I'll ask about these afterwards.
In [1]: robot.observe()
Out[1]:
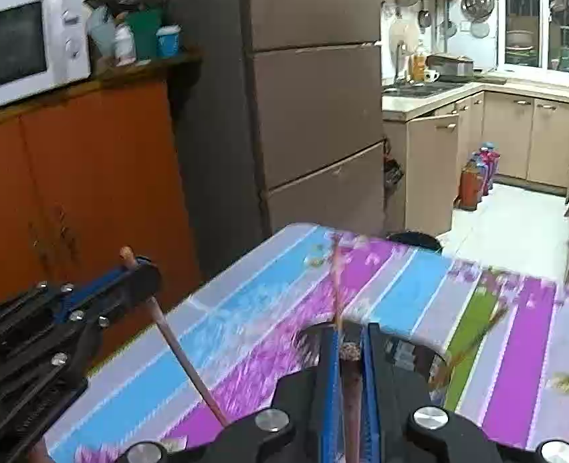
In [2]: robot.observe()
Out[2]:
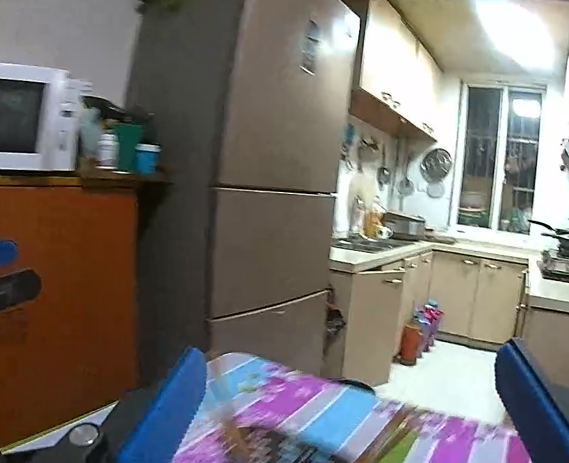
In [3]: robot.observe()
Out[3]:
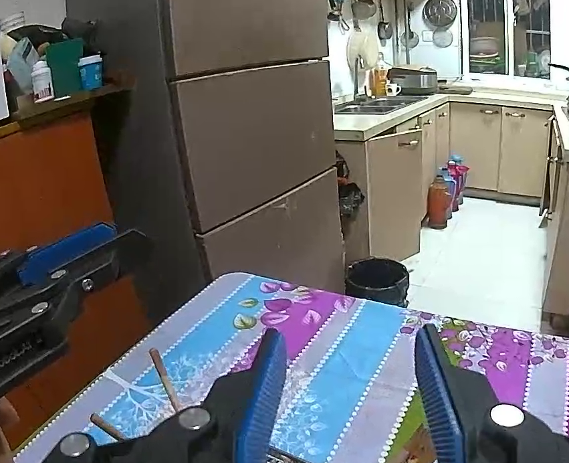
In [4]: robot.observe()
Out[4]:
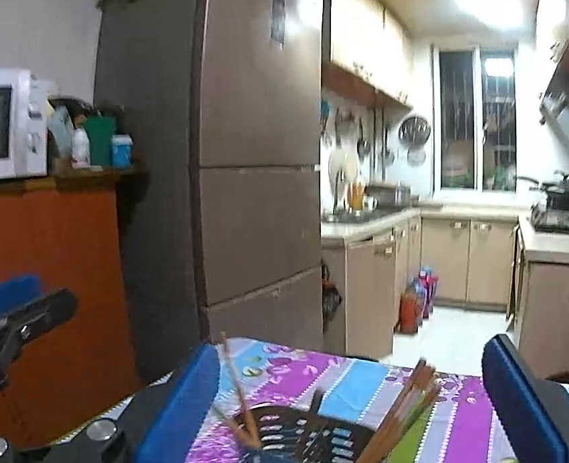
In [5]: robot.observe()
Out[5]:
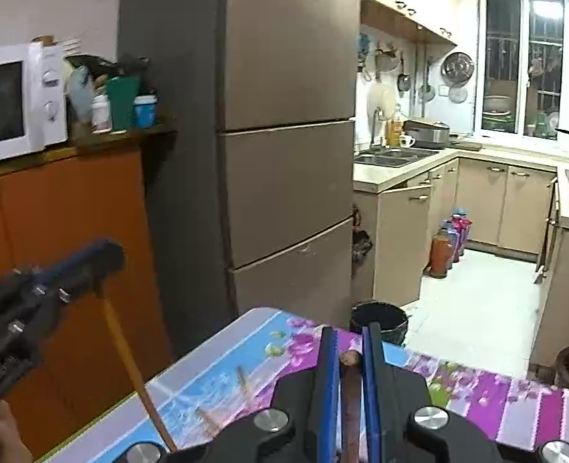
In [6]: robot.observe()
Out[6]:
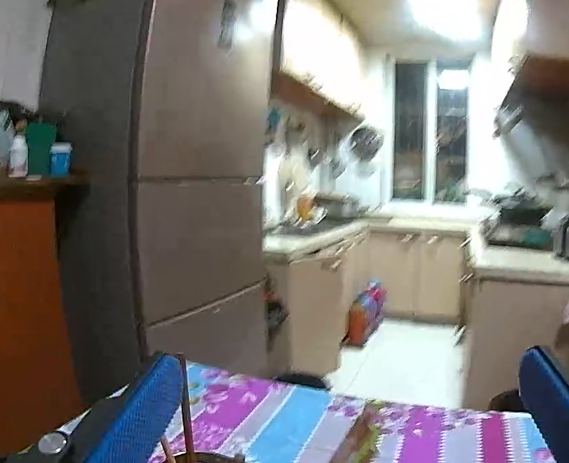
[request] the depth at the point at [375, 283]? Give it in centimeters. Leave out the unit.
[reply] 312.6
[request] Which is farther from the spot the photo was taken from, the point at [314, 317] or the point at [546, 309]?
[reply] point at [314, 317]
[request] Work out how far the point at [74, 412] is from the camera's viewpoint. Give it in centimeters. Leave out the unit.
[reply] 100.7
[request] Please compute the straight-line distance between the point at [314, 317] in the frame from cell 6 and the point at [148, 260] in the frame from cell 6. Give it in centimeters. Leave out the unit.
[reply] 119.4
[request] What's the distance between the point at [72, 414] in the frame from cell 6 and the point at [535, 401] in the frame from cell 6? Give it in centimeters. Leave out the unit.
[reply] 124.5
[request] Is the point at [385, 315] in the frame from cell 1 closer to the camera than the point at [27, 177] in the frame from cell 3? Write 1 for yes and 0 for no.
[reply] 1
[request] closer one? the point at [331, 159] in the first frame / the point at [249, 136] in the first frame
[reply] point at [249, 136] in the first frame
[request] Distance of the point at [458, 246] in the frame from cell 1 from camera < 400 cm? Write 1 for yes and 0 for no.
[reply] 1
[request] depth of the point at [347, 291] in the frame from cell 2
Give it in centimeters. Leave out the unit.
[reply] 191.5
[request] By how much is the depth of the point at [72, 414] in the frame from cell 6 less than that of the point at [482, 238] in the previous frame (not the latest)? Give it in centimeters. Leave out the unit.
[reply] 195.9
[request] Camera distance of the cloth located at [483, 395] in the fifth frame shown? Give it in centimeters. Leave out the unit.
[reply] 59.8
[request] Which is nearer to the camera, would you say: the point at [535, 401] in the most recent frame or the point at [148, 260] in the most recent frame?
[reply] point at [535, 401] in the most recent frame
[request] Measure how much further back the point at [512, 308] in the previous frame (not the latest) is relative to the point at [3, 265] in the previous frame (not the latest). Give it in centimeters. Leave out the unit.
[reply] 137.1
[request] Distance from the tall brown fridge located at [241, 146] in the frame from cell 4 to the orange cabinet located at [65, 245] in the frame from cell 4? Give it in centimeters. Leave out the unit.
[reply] 53.9
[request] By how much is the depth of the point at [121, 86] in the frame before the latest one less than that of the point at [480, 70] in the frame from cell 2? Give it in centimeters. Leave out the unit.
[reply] 219.3
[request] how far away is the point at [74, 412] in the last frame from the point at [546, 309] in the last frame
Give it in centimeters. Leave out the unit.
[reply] 172.0
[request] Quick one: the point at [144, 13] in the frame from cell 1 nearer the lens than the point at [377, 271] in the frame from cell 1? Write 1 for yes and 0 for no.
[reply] 0
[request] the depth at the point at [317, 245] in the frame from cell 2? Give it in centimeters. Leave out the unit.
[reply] 140.9
